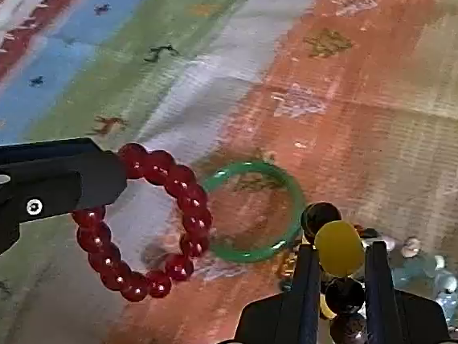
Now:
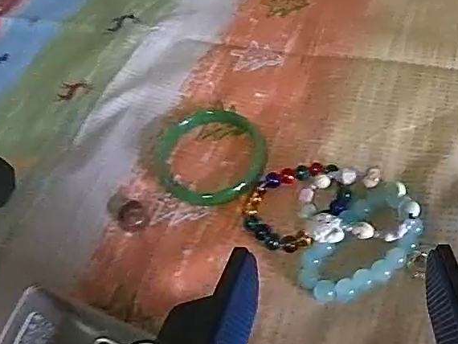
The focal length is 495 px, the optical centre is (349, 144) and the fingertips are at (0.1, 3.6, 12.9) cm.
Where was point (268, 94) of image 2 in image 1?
[309, 145]
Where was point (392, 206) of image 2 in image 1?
[429, 276]
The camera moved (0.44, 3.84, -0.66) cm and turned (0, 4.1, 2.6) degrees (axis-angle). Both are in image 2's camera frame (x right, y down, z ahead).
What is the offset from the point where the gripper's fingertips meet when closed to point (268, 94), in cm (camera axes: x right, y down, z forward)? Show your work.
In image 1: (309, 145)
Lens distortion: small
With the camera's turn undone = (309, 145) rotated by (0, -4.1, -2.6) degrees = (273, 148)
Shift in y = 148 - 94 = 54 px
Pixels from centre = 148 - 144 = 4 px
Depth = (focal length * move down - pixels from centre * move ahead) / shift = (495 * 3.84 - 4 * (-0.66)) / 54 = (1900.8 - (-2.64)) / 54 = 1903.44 / 54 = 35.2 cm
Right of the camera = (x - centre x) * depth / focal length = (268 - 349) * 35.2 / 495 = -5.8 cm
Down from the camera = (y - centre y) * depth / focal length = (94 - 144) * 35.2 / 495 = -3.6 cm
From the fingertips = (right, down, depth) - fingertips = (-5.8, -3.6, 35.2) - (0.1, 3.6, 12.9) = (-5.9, -7.2, 22.3) cm
Between the fingers? no
